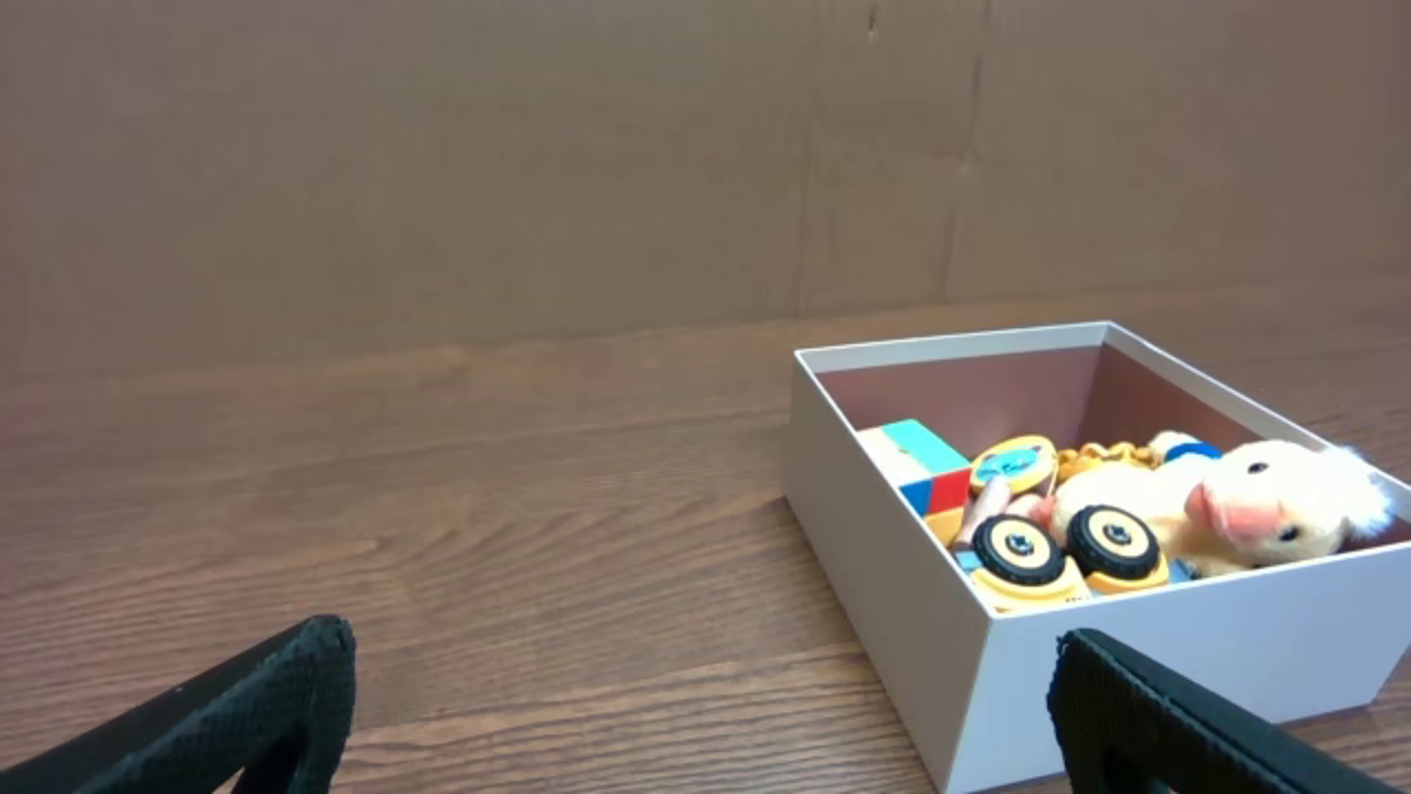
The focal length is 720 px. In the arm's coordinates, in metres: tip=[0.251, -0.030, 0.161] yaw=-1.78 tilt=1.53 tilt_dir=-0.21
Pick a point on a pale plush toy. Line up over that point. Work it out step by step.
Pale plush toy: at (1251, 508)
Spot straight below the gripper: below the image
Error right in the image: about 0.207 m
Error up in the image: about 0.149 m
Image right, in the arm's axes = (cos(yaw), sin(yaw)) = (cos(-1.78), sin(-1.78)) = (-0.208, -0.978)
Image up, in the arm's axes = (-sin(yaw), cos(yaw)) = (0.978, -0.208)
Move = error right * image right + error up * image up = 0.207 * (-0.208, -0.978) + 0.149 * (0.978, -0.208) = (0.103, -0.233) m
Goal = tip + move = (0.251, -0.030) + (0.103, -0.233) = (0.354, -0.263) m
Length of the move = sqrt(0.103^2 + (-0.233)^2) = 0.255 m
Lined up before moving (within 0.02 m)? 0.255 >= 0.02, so no
